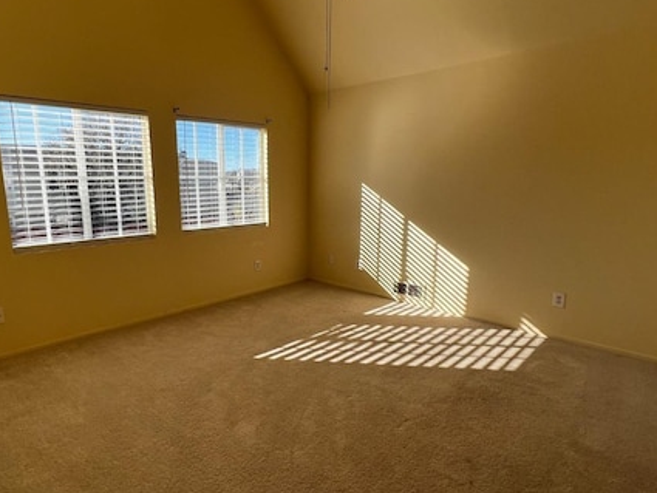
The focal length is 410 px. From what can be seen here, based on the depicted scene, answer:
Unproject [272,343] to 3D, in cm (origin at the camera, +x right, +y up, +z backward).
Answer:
(-45, -77, -316)

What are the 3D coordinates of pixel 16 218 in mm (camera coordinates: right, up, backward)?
(-2281, 205, -2701)

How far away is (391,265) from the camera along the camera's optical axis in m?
4.43

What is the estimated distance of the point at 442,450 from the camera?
198 centimetres

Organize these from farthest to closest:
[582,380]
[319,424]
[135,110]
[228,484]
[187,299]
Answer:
[187,299] → [135,110] → [582,380] → [319,424] → [228,484]

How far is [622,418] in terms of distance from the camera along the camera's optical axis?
2358 millimetres

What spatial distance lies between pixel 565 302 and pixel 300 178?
2925 mm

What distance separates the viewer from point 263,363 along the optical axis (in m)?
2.79

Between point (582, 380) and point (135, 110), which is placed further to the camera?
point (135, 110)

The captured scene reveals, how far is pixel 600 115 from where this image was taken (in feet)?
10.2

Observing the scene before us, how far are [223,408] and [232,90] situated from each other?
10.0 feet

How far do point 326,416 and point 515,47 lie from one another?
305cm

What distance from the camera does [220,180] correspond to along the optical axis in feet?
13.3

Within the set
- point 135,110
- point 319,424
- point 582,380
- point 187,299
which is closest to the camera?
point 319,424

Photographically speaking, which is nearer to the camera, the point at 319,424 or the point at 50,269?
the point at 319,424

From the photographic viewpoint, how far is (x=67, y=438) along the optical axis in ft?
6.14

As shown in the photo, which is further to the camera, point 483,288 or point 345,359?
point 483,288

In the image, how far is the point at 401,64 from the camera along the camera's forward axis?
12.9ft

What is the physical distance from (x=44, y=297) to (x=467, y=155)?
3.68 meters

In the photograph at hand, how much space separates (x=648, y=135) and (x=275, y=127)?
3.14 m

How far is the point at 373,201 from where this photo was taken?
14.7 ft

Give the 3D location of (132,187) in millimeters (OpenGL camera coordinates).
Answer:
(-1715, 512, -3352)

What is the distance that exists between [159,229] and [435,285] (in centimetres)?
268
